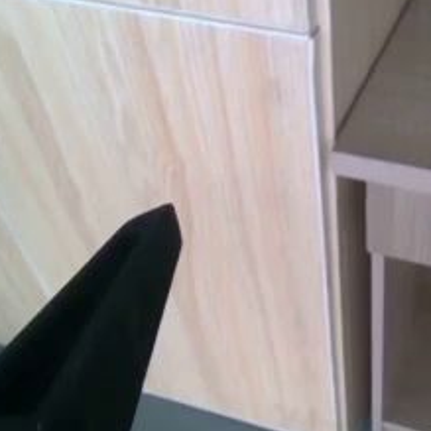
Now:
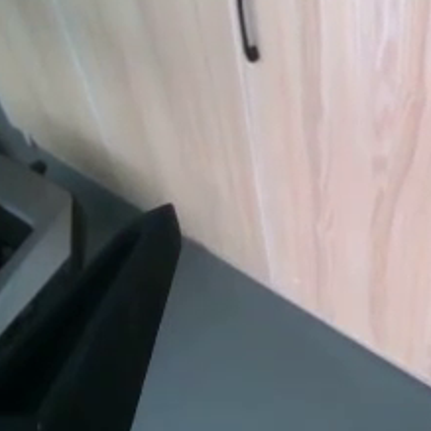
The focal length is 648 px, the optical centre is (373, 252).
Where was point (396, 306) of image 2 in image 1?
[229, 371]
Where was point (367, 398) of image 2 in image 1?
out of view
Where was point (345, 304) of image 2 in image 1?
[177, 378]
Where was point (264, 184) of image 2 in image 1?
[47, 277]
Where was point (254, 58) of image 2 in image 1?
out of view
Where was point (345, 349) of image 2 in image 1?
[194, 420]
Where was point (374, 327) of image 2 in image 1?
[215, 395]
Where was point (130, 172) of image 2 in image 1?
out of view
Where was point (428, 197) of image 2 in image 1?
[222, 262]
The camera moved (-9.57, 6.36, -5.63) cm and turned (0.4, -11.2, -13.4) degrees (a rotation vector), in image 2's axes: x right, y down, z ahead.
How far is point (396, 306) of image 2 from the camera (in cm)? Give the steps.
Match in image 1: (229, 371)
Lens distortion: small
Corrected for the turn = (229, 371) rotated by (-0.4, 11.2, 13.4) degrees = (333, 351)
Disparity in x = 333 - 396 = -63 px
Pixels from centre = 333 - 373 = -40 px
Depth = (focal length * move right - pixels from centre * move ahead) / disparity = (648 * (-9.57) - (-40) * (-5.63)) / (-63) = (-6201.36 - 225.2) / (-63) = -6426.56 / (-63) = 102.0 cm
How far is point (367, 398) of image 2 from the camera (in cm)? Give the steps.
Match in image 1: out of view, so can't triangulate
Estimated depth: about 116.8 cm
